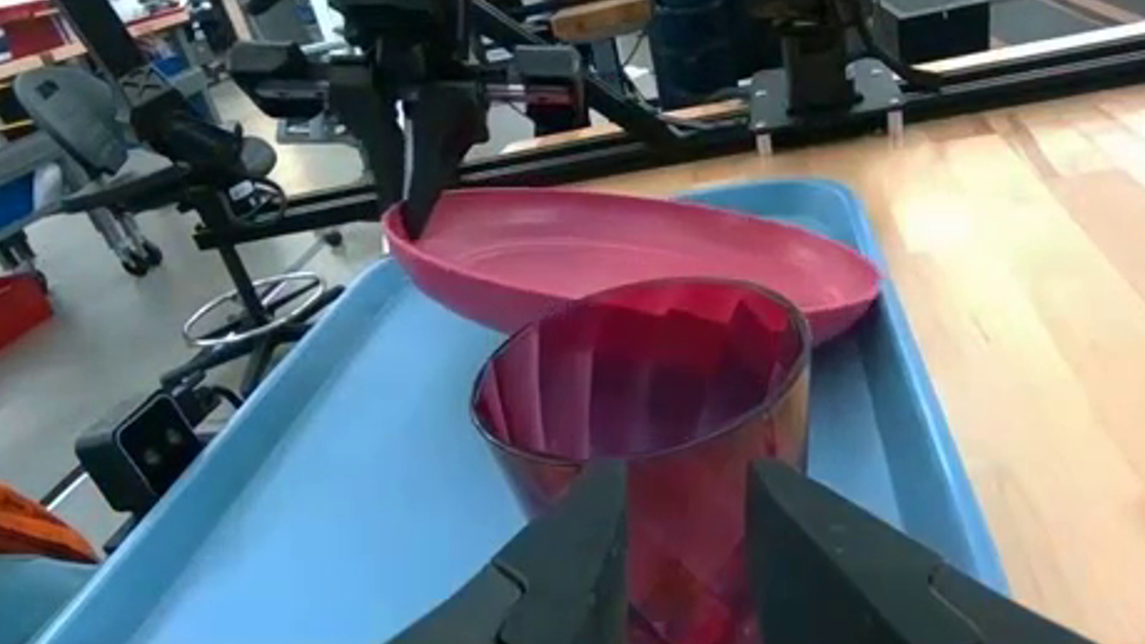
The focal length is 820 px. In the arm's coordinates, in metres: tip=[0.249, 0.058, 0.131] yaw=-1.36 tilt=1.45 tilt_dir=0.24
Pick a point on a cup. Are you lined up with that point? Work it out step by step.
Cup: at (647, 495)
Going straight down, the gripper lands: below the picture
Gap right in the picture ≈ -0.012 m
Gap up in the picture ≈ 0.059 m
Picture right, in the arm's axes = (cos(yaw), sin(yaw)) = (cos(-1.36), sin(-1.36)) = (0.209, -0.978)
Picture up, in the arm's axes = (-sin(yaw), cos(yaw)) = (0.978, 0.209)
Move = gap right × picture right + gap up × picture up = -0.012 × (0.209, -0.978) + 0.059 × (0.978, 0.209) = (0.055, 0.024) m
New position = tip + move = (0.249, 0.058) + (0.055, 0.024) = (0.304, 0.082) m
Length of the move = √(0.055² + 0.024²) = 0.060 m
Lined up (within 0.02 m)? 0.060 ≥ 0.02, so no
